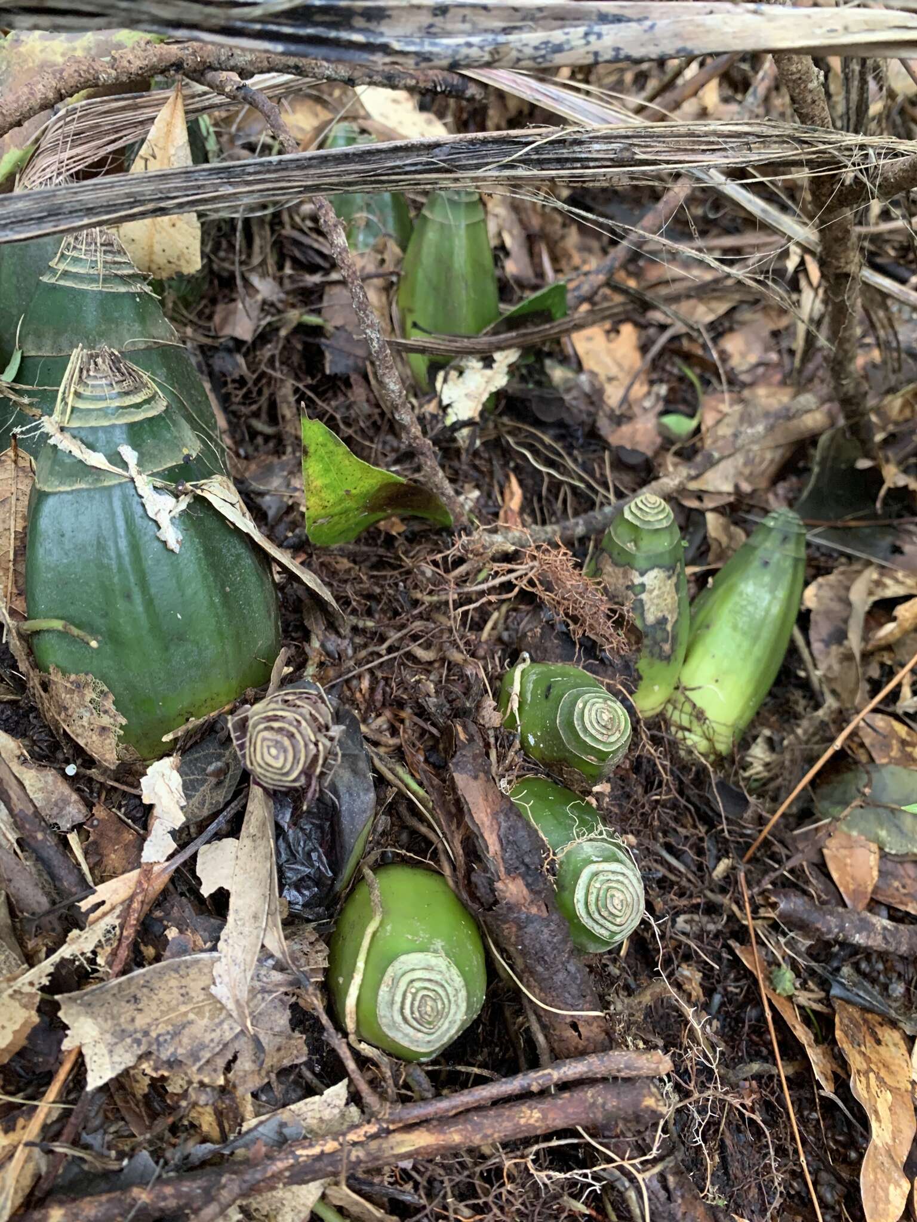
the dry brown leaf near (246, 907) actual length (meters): 0.067
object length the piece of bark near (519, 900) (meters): 0.101
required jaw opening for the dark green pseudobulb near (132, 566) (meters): 0.064
